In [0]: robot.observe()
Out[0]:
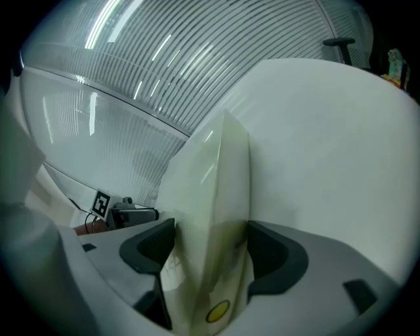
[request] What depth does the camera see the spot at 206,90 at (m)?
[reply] 0.35 m from the camera.
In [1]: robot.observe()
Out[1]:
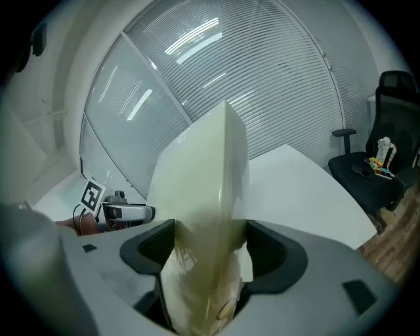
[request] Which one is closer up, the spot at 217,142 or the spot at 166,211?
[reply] Closer: the spot at 217,142
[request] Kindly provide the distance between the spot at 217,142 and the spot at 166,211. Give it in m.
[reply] 0.11 m
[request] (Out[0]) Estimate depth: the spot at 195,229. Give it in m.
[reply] That's 0.07 m.
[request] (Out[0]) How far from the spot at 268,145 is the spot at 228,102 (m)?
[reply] Approximately 0.23 m.
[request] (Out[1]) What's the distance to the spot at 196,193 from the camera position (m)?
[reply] It's roughly 0.10 m from the lens.
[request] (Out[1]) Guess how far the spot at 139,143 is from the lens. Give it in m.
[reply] Maybe 0.72 m.
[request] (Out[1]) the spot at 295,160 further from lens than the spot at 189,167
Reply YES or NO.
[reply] YES
